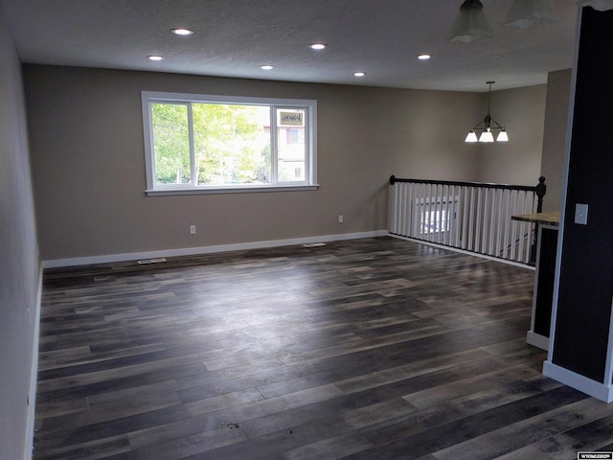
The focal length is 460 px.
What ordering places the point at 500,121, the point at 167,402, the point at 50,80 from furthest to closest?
the point at 500,121, the point at 50,80, the point at 167,402

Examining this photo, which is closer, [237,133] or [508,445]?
[508,445]

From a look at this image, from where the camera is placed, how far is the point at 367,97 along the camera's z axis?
24.8ft

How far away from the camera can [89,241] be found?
5.94m

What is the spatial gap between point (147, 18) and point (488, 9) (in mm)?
2626

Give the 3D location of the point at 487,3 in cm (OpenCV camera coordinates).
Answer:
(130, -163, 331)

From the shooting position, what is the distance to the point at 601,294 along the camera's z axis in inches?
102

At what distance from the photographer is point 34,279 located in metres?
4.12

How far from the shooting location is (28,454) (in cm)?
209

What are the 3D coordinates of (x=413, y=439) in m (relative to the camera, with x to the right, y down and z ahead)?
(0.53, 1.04, 2.29)

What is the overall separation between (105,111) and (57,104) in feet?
1.76

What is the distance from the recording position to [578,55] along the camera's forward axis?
2.57 m

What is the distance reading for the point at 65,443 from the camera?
7.44ft

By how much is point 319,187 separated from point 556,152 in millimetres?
3453

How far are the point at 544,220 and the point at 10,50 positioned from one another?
14.0 feet

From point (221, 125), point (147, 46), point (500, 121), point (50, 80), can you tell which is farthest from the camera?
point (500, 121)

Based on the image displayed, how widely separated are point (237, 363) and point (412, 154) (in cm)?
596

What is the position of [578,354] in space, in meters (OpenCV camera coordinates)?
(1.63, 0.74, 2.76)

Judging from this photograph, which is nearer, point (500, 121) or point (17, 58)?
point (17, 58)

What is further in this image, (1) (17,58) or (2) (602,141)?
(1) (17,58)

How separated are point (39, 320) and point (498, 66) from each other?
5838 mm

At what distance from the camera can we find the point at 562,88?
6266 mm

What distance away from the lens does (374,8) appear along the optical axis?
3.38 meters
